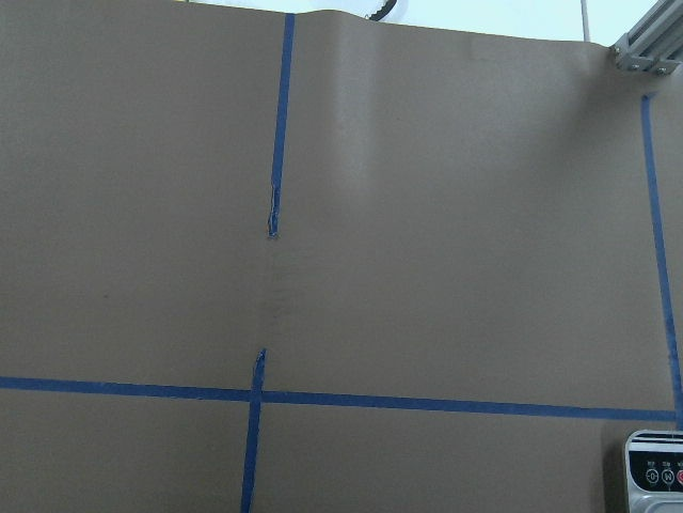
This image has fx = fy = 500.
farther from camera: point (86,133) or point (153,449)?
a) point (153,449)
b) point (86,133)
b)

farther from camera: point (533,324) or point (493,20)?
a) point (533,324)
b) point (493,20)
b)

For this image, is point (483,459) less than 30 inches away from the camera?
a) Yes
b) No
a)

